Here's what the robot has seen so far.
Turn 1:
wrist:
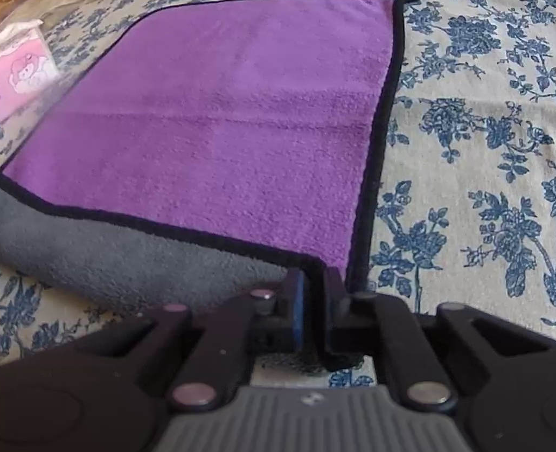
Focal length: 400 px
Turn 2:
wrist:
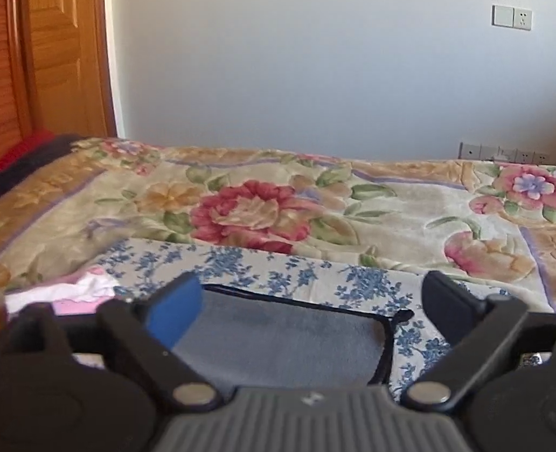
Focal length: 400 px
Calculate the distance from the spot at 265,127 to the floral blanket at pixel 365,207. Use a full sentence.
The actual distance between the spot at 265,127 and the floral blanket at pixel 365,207 is close to 41.7 in.
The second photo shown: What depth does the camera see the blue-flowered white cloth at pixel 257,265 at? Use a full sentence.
Judging by eye, the blue-flowered white cloth at pixel 257,265 is 23.1 in from the camera.
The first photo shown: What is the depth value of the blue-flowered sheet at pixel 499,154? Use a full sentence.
From where the picture was taken, the blue-flowered sheet at pixel 499,154 is about 7.4 in away.
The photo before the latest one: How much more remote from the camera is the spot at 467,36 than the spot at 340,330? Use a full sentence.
The spot at 467,36 is more remote from the camera than the spot at 340,330 by 6.4 in.
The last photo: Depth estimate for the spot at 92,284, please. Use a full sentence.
Measured from the camera, the spot at 92,284 is 17.0 in away.
